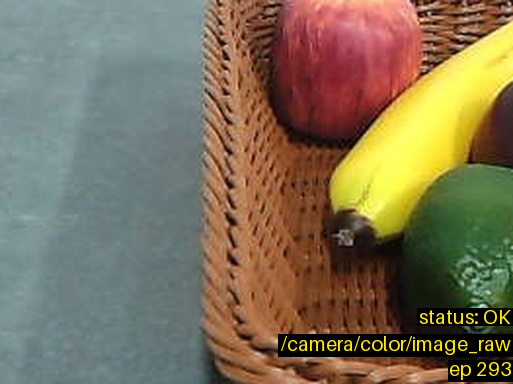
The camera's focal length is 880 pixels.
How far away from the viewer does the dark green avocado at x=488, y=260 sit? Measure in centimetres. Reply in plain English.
Measured from the camera, the dark green avocado at x=488, y=260 is 26.4 cm away.
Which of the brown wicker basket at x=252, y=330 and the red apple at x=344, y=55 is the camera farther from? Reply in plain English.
Comparing the brown wicker basket at x=252, y=330 with the red apple at x=344, y=55, the object at greater depth is the red apple.
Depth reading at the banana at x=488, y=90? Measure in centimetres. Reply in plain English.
The distance between the lens and the banana at x=488, y=90 is 36.9 cm.
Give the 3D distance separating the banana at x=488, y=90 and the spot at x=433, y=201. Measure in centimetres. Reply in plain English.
The Euclidean distance from the banana at x=488, y=90 to the spot at x=433, y=201 measures 9.9 cm.
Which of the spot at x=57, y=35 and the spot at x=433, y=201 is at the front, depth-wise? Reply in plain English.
Of the spot at x=57, y=35 and the spot at x=433, y=201, nearest the camera position is the spot at x=433, y=201.
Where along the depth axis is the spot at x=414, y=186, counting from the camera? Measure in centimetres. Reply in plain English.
In camera coordinates, the spot at x=414, y=186 has a depth of 32.7 cm.
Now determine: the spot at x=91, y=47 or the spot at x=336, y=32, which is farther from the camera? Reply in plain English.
Depth comparison of the spot at x=91, y=47 and the spot at x=336, y=32: the farther is the spot at x=91, y=47.
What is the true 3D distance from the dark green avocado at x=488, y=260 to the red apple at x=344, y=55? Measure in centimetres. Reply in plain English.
The dark green avocado at x=488, y=260 and the red apple at x=344, y=55 sit about 13.9 cm from each other.
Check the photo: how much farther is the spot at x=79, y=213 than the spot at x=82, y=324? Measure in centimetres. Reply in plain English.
Compared with the spot at x=82, y=324, the spot at x=79, y=213 is farther from the lens by 5.8 cm.
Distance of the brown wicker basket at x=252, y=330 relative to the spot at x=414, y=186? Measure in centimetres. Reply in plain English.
The distance separating the spot at x=414, y=186 and the brown wicker basket at x=252, y=330 is roughly 13.1 cm.
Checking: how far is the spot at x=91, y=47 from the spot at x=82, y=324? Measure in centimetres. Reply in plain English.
Measured point to point, the spot at x=91, y=47 and the spot at x=82, y=324 are 24.1 cm apart.
